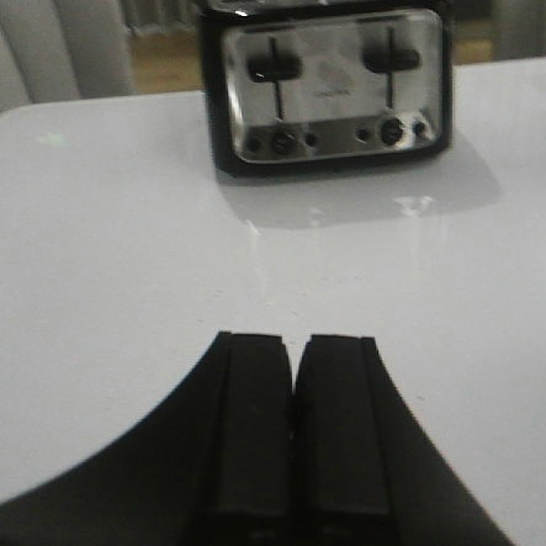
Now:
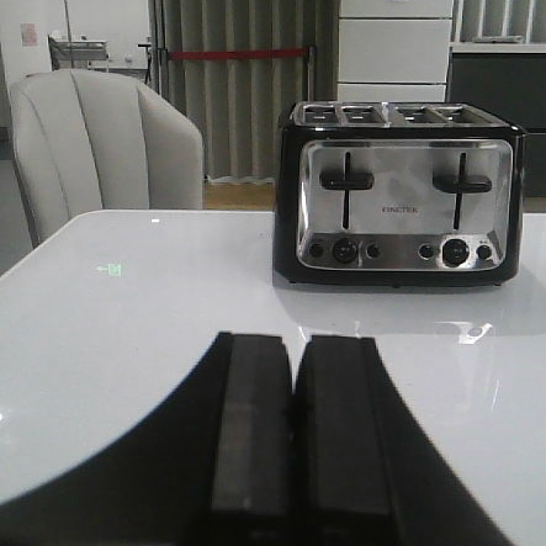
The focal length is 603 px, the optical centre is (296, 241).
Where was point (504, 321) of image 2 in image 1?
[444, 193]
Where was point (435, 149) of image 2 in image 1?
[361, 26]
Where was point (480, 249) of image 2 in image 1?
[415, 127]
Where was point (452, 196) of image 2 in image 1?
[383, 76]
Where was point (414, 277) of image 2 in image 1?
[354, 162]
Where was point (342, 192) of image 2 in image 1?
[271, 83]
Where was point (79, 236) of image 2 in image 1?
[6, 143]
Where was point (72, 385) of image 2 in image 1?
[32, 317]
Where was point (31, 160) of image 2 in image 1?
out of view
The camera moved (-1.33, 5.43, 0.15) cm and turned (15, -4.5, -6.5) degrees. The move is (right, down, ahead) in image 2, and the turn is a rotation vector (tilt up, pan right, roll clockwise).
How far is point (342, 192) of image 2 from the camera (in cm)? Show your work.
Match in image 1: (271, 83)
Lens distortion: small
Corrected for the turn = (271, 83) rotated by (-15, 4.5, 6.5) degrees = (327, 245)
Parallax in y = 245 - 192 = 53 px
Pixels from centre = 245 - 241 = 4 px
Depth = (focal length * move down - pixels from centre * move ahead) / parallax = (603 * 5.43 - 4 * 0.15) / 53 = (3274.29 - 0.6) / 53 = 3273.69 / 53 = 61.8 cm
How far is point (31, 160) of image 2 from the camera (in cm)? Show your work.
Match in image 1: out of view, so can't triangulate
Estimated depth ~ 147.9 cm
